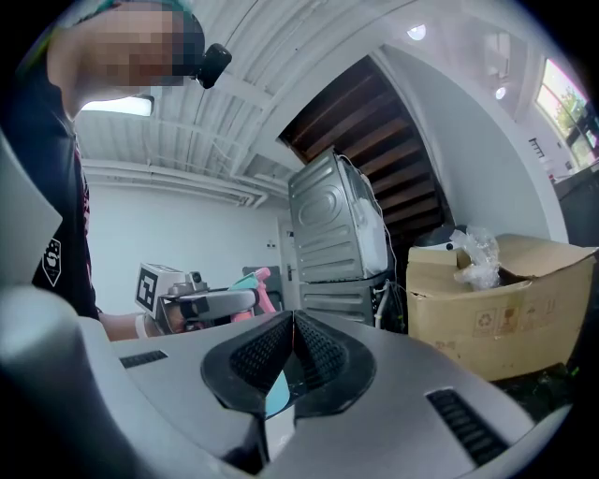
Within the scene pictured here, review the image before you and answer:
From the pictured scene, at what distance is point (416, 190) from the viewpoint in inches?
55.70

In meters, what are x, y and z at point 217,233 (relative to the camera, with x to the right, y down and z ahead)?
(-1.256, -0.076, 1.993)

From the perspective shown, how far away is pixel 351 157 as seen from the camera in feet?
4.576

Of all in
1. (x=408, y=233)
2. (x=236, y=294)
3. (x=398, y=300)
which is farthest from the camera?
(x=408, y=233)

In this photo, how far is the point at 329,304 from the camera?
759 mm

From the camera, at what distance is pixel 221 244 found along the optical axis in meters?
1.983

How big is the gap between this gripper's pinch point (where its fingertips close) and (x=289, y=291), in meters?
2.593

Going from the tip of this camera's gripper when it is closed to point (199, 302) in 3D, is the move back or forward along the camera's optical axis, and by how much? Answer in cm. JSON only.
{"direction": "forward", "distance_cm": 2.8}

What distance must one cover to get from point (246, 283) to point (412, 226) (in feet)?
7.904

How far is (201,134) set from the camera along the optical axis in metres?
1.260

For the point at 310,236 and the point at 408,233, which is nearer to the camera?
the point at 310,236

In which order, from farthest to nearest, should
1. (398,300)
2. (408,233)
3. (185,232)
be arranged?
(408,233) > (185,232) > (398,300)

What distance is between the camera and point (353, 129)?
1.178 m

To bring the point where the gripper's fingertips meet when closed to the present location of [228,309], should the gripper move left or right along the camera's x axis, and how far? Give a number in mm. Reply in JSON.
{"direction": "left", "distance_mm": 74}

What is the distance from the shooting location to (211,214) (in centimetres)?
200.4

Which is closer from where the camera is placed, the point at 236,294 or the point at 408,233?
the point at 236,294

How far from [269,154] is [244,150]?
12.14 inches

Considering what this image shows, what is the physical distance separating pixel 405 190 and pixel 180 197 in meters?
3.188

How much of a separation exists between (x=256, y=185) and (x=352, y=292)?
82.65 inches

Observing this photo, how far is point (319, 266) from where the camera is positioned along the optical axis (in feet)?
2.757

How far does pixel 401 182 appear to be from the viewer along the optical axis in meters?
1.398

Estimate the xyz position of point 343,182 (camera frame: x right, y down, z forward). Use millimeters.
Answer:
(260, -324, 773)

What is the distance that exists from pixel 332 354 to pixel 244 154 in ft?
5.963

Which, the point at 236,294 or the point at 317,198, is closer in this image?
the point at 236,294

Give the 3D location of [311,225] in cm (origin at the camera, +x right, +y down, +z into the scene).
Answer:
(7.7, -8.1, 91.5)

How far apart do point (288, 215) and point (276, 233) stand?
1.814 feet

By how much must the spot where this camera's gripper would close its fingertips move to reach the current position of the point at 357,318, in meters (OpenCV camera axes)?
(0.302, 0.352, 0.520)
